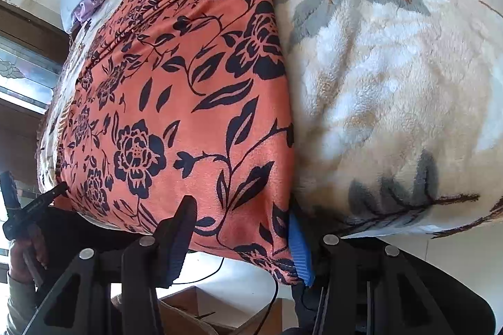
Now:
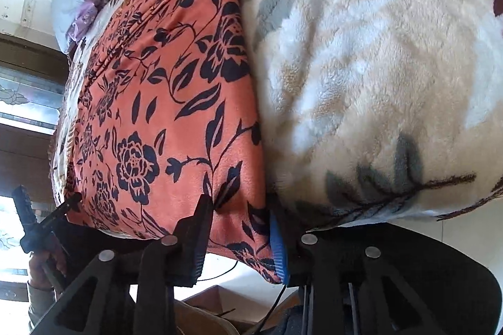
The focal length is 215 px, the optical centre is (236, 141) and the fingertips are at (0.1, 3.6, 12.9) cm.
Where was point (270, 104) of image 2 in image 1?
[304, 108]
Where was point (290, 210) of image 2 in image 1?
[310, 215]
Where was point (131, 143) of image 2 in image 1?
[135, 131]
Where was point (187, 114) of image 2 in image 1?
[207, 107]
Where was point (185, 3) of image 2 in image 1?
out of view
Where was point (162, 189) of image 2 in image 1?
[167, 184]
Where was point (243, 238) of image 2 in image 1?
[255, 240]
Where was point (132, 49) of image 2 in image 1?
[146, 34]
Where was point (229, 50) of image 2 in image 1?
[265, 48]
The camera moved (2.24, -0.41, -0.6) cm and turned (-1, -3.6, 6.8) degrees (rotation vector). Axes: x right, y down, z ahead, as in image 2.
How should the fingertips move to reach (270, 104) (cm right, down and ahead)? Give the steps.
Same point in image 1: (304, 108)
Lens distortion: small
Corrected for the turn = (304, 108) rotated by (1, 3.6, -6.8) degrees = (315, 95)
Parallax in x = 315 - 270 = 45 px
Pixels from centre = 315 - 236 = 79 px
Depth = (focal length * move right - pixels from centre * move ahead) / parallax = (215 * 2.24 - 79 * (-0.6)) / 45 = (481.6 - (-47.4)) / 45 = 529 / 45 = 11.8 cm
Right of the camera = (x - centre x) * depth / focal length = (270 - 236) * 11.8 / 215 = 1.9 cm
Down from the camera = (y - centre y) * depth / focal length = (104 - 141) * 11.8 / 215 = -2.0 cm
From the fingertips = (right, down, depth) - fingertips = (1.9, -2.0, 11.8) - (0.1, 3.6, 12.9) = (1.8, -5.6, -1.1) cm
Between the fingers? no
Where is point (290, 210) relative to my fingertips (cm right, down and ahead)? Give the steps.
Same point in image 1: (310, 215)
Lens distortion: too large to triangulate
Depth ≈ 11.5 cm
Right of the camera ≈ 3.1 cm
Down from the camera ≈ 3.9 cm
From the fingertips = (right, down, depth) - fingertips = (3.1, 3.9, 11.5) - (0.1, 3.6, 12.9) = (3.0, 0.3, -1.4) cm
Between the fingers? maybe
